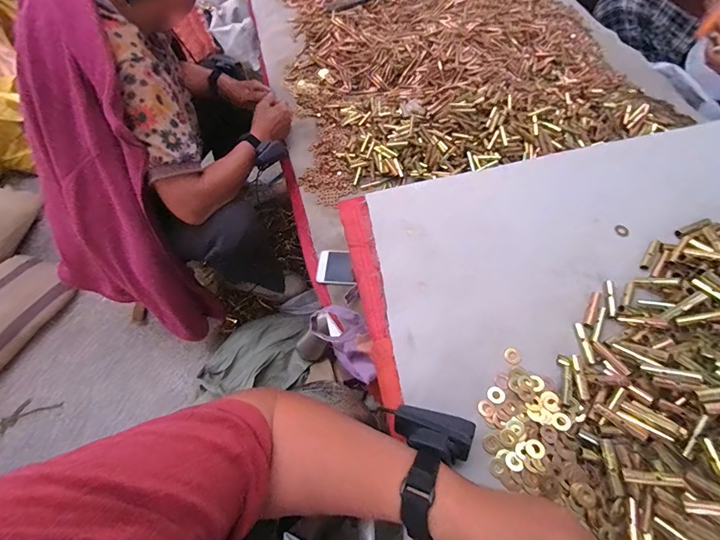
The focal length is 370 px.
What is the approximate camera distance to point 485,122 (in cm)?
73.7

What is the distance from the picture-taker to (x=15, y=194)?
1.356 metres

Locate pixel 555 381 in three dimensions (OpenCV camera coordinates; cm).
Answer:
(20.0, 11.4, 37.5)

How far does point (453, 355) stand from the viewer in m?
0.395

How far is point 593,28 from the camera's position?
1.010 m

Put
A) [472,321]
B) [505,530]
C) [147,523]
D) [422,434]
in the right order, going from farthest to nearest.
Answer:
[472,321], [422,434], [505,530], [147,523]

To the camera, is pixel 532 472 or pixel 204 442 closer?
pixel 204 442

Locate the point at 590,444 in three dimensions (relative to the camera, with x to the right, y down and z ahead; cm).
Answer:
(21.4, 16.3, 34.1)

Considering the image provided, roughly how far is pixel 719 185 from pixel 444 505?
1.744 feet

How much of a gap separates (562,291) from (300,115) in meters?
0.730

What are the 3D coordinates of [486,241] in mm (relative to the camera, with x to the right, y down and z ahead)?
(159, -35, 460)

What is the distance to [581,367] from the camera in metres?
0.377

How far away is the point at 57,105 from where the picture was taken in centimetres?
59.9

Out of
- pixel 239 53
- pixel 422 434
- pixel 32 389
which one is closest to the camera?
pixel 422 434

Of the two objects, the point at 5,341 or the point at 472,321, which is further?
the point at 5,341

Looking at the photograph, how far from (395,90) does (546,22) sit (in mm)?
413

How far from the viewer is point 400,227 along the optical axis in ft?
1.511

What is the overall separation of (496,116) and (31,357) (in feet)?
4.747

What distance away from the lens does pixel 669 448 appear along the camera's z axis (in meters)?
0.328

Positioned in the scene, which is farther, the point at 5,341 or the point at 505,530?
the point at 5,341

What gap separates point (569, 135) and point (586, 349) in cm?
52.9

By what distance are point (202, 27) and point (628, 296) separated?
1.579 meters

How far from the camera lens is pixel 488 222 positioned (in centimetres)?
47.2
